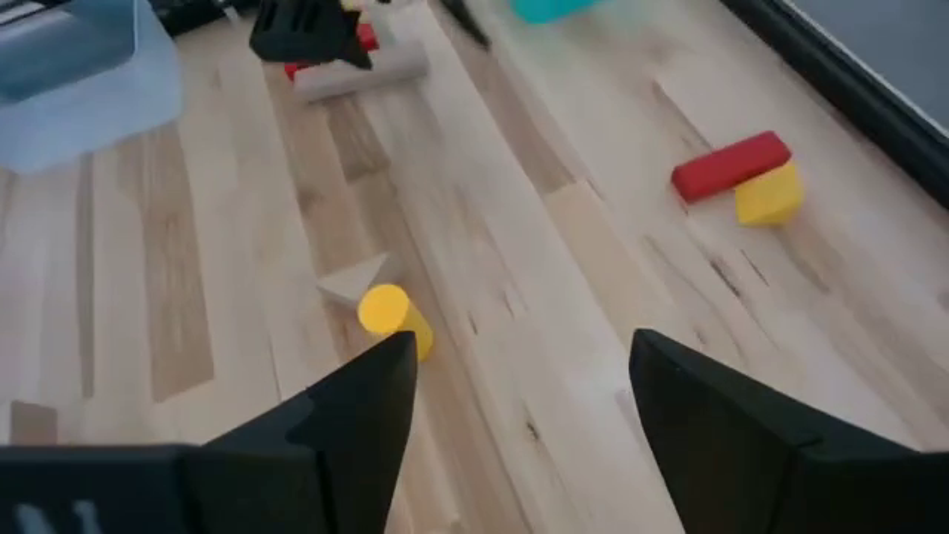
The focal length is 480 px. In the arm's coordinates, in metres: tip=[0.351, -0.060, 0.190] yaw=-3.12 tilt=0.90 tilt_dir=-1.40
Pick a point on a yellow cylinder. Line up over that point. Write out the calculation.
Yellow cylinder: pixel (389, 315)
Going straight down, the gripper lands at: (559, 470)
Gap right in the picture ≈ -0.086 m
Gap up in the picture ≈ 0.075 m
Picture right, in the arm's axes = (cos(yaw), sin(yaw)) = (cos(-3.12), sin(-3.12)) = (-1.000, -0.022)
Picture up, in the arm's axes = (-sin(yaw), cos(yaw)) = (0.022, -1.000)
Move = gap right × picture right + gap up × picture up = -0.086 × (-1.000, -0.022) + 0.075 × (0.022, -1.000) = (0.088, -0.073) m
New position = tip + move = (0.351, -0.060) + (0.088, -0.073) = (0.439, -0.133) m
Length of the move = √(0.088² + (-0.073)²) = 0.114 m
Lined up already (within 0.02 m)? 0.114 ≥ 0.02, so no
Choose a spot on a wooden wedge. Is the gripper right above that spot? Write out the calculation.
Wooden wedge: pixel (349, 279)
Going straight down, the gripper lands at: (559, 470)
Gap right in the picture ≈ -0.129 m
Gap up in the picture ≈ 0.116 m
Picture right, in the arm's axes = (cos(yaw), sin(yaw)) = (cos(-3.12), sin(-3.12)) = (-1.000, -0.022)
Picture up, in the arm's axes = (-sin(yaw), cos(yaw)) = (0.022, -1.000)
Move = gap right × picture right + gap up × picture up = -0.129 × (-1.000, -0.022) + 0.116 × (0.022, -1.000) = (0.132, -0.113) m
New position = tip + move = (0.351, -0.060) + (0.132, -0.113) = (0.483, -0.173) m
Length of the move = √(0.132² + (-0.113)²) = 0.174 m
Lined up (within 0.02 m)? 0.174 ≥ 0.02, so no
